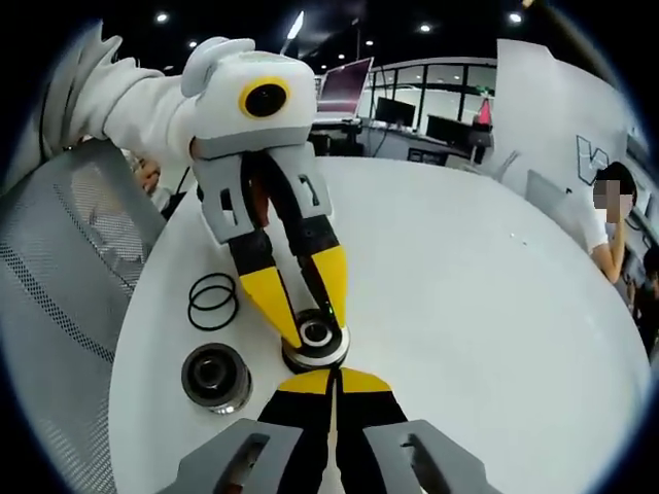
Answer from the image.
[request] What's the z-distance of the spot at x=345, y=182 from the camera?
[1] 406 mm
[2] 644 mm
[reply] 1
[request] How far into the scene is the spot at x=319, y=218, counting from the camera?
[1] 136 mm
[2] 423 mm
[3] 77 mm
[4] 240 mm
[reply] 1
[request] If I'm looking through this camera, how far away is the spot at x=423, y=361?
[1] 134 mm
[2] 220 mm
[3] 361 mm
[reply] 1
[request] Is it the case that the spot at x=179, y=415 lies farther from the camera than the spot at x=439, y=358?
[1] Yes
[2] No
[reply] 2
